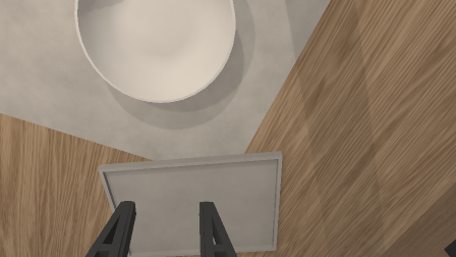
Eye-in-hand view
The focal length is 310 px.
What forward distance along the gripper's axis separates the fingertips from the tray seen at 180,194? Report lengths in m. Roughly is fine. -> 0.29 meters in the pointing direction.
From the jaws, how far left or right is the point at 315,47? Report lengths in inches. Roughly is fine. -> That's 6 inches to the right.
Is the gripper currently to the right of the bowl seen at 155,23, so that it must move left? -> Yes.
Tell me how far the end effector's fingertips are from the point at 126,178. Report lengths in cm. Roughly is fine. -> The fingertips are 37 centimeters from the point at 126,178.
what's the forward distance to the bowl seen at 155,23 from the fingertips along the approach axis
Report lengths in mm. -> 286 millimeters along the approach axis.
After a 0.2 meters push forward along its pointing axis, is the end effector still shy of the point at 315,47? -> Yes.
